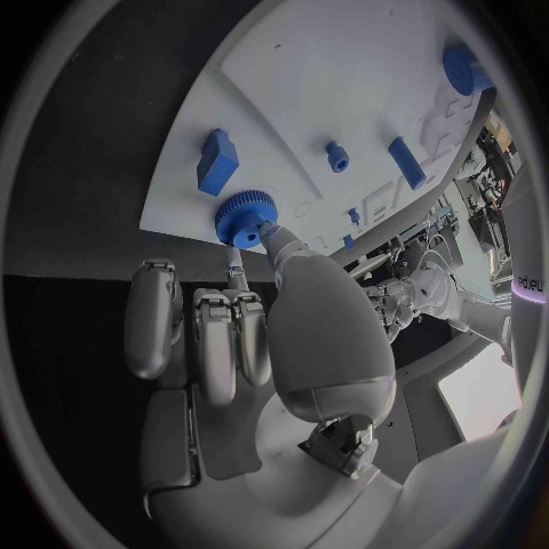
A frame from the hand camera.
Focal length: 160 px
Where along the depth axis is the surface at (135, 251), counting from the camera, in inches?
The surface at (135, 251) sits about 4.7 inches away.
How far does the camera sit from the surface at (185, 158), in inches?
That's 2.9 inches.
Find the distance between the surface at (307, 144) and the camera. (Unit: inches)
Estimated at 3.2 inches.
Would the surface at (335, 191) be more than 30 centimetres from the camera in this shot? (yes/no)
No
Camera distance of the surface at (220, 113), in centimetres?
It's roughly 6.1 centimetres from the lens.
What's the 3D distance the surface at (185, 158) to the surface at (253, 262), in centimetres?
Somewhere around 19.3 centimetres.
